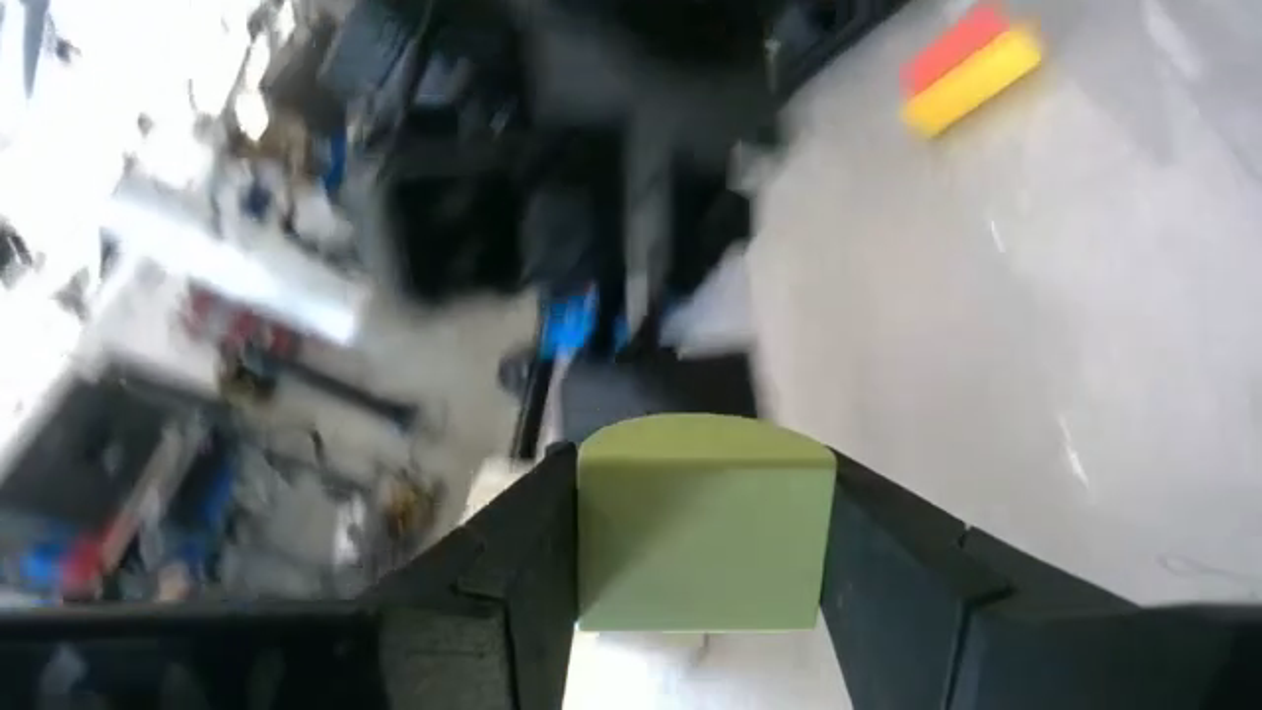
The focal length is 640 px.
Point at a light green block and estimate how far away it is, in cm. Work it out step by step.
Position in the image: (702, 484)
Opposite edges: (706, 415), (706, 630)
Span in the image = 630 - 415 = 215 px
Real span ≈ 3.5 cm
Depth = focal length · real span / span in the image = 640 · 3.5 / 215 = 10.4 cm
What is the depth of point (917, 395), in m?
0.34
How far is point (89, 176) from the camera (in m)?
4.00
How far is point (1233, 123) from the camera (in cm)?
28.5
